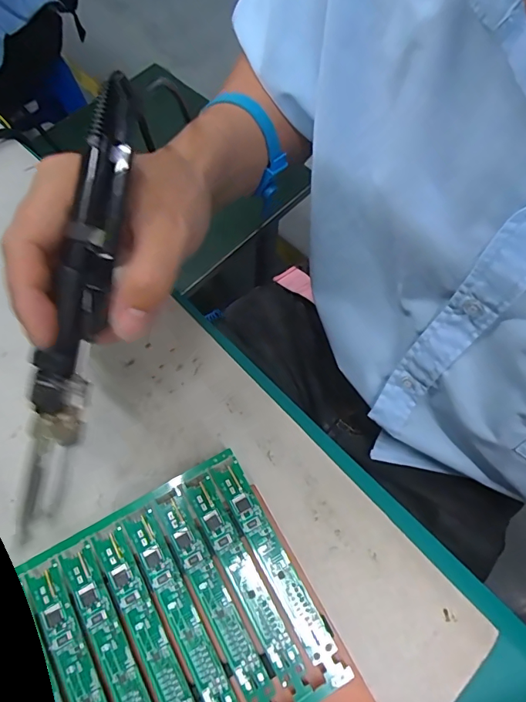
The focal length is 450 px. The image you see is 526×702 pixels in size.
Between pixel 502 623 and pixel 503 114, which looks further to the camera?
pixel 502 623

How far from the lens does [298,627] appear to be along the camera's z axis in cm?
21.9

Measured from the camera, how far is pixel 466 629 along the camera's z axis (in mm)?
226

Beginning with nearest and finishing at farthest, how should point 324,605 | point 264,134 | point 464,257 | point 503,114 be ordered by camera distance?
point 503,114
point 324,605
point 464,257
point 264,134

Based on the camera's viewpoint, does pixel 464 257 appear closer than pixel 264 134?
Yes

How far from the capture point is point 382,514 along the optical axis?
25.0 centimetres

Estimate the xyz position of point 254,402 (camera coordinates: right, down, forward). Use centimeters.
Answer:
(-0.5, 3.1, 27.5)

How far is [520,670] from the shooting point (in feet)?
0.739

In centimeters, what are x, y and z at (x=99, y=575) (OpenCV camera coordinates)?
(-8.0, 11.0, 22.2)

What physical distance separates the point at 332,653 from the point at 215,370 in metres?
0.160

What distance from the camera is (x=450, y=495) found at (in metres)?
0.440

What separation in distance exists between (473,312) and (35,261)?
0.252m

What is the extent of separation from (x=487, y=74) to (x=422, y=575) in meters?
0.243

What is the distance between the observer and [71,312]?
0.662 feet

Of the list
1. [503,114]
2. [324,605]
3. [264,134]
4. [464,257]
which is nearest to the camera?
[503,114]

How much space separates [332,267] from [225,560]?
0.804ft

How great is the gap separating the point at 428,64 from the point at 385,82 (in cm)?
3.7

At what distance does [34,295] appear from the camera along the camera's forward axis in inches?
7.38

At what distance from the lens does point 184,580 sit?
22.3 cm

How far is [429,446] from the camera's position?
15.04 inches

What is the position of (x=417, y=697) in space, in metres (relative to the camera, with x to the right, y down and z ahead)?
(0.073, 0.164, 0.213)

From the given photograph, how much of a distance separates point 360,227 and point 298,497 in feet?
0.643
